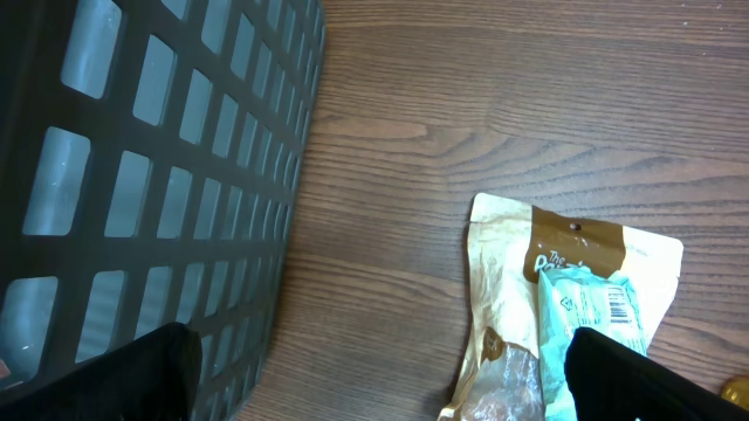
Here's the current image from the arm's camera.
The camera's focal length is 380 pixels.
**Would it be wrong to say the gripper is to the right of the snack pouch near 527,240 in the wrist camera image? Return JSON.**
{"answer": "yes"}

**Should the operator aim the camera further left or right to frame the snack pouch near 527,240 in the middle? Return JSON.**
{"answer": "right"}

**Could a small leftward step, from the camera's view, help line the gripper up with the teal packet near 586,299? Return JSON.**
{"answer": "no"}

